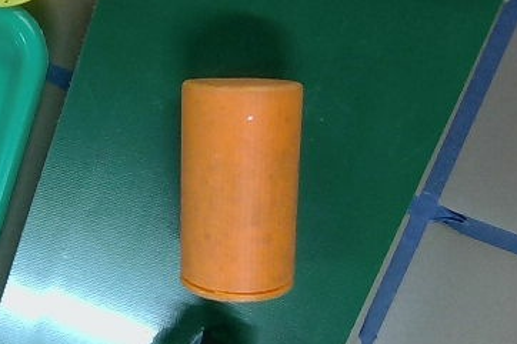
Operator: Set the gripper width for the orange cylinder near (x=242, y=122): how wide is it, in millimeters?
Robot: 43
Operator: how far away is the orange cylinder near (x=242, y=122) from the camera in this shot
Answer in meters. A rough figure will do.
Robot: 0.23
